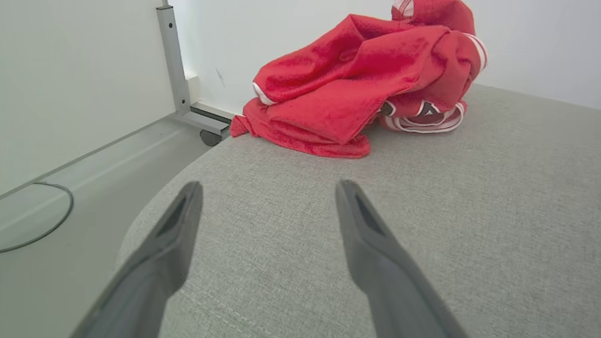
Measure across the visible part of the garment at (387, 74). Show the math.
Physical size ≈ 27.5 cm
Edge pixels: (231, 133), (480, 40)
Apparent size = sqrt((480 - 231)^2 + (133 - 40)^2) = 266 px
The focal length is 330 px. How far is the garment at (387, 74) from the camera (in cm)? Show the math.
Depth = focal length * physical size / apparent size = 330 * 27.5 / 266 = 34.1 cm
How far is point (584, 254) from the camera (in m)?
0.226
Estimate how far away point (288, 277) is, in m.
0.241
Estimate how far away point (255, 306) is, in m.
0.229
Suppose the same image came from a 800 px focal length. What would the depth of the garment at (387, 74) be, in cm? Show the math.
Depth = focal length * physical size / apparent size = 800 * 27.5 / 266 = 82.7 cm
